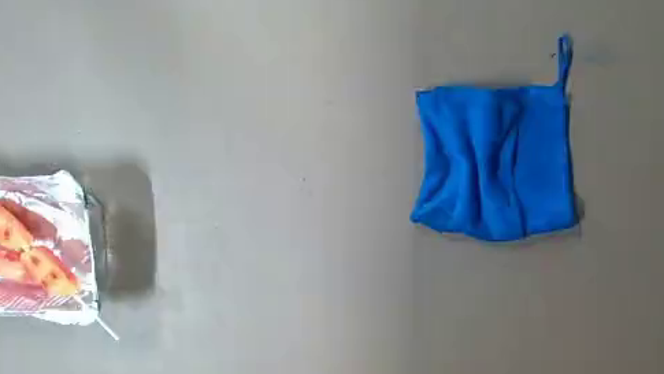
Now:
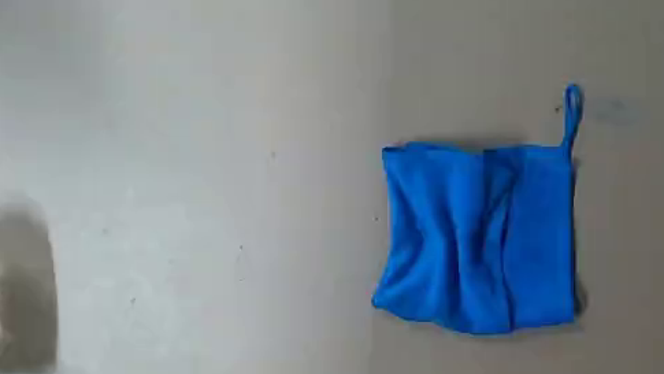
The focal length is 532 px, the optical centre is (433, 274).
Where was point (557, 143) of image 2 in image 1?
[552, 83]
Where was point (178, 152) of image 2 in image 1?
[253, 104]
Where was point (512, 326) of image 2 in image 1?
[525, 234]
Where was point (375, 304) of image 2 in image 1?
[413, 219]
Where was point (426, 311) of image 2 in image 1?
[454, 224]
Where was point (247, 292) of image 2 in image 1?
[308, 217]
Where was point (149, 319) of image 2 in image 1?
[230, 243]
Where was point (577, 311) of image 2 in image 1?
[576, 219]
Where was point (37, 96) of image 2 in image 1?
[143, 65]
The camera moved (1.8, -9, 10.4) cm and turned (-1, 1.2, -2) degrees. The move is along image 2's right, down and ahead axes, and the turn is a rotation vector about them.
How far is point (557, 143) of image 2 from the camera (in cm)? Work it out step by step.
In image 1: (552, 83)
Lens distortion: small
Without the rotation = (552, 83) rotated by (1, -1.2, 2) degrees = (548, 77)
Parallax in y = 77 - 143 = -66 px
Pixels from centre = 77 - 274 = -197 px
Depth = (focal length × move down - pixels from centre × move ahead) / parallax = (532 × (-9) - (-197) × 10.4) / (-66) = (-4788 - (-2048.8)) / (-66) = -2739.2 / (-66) = 41.5 cm
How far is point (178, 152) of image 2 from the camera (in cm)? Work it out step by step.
In image 1: (253, 104)
Lens distortion: small
Without the rotation = (253, 104) rotated by (1, -1.2, 2) degrees = (246, 86)
Parallax in x = 246 - 178 = 68 px
Pixels from centre = 246 - 433 = -187 px
Depth = (focal length × move right - pixels from centre × move ahead) / parallax = (532 × 1.8 - (-187) × 10.4) / 68 = (957.6 - (-1944.8)) / 68 = 2902.4 / 68 = 42.7 cm
